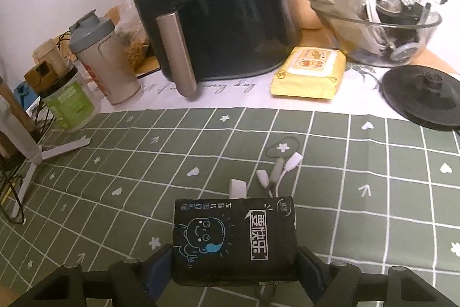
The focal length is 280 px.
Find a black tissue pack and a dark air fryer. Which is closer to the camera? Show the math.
Black tissue pack: pixel (234, 242), depth ~ 13.4 cm
Dark air fryer: pixel (210, 1), depth ~ 32.2 cm
Compare the depths: 13.4 < 32.2
Closer to the camera: black tissue pack
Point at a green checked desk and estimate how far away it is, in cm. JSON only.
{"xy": [384, 223], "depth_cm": 21.8}
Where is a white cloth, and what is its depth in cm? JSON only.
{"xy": [202, 92], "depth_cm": 43.7}
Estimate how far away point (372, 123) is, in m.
0.300
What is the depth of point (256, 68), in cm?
41.2
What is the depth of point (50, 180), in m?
0.408
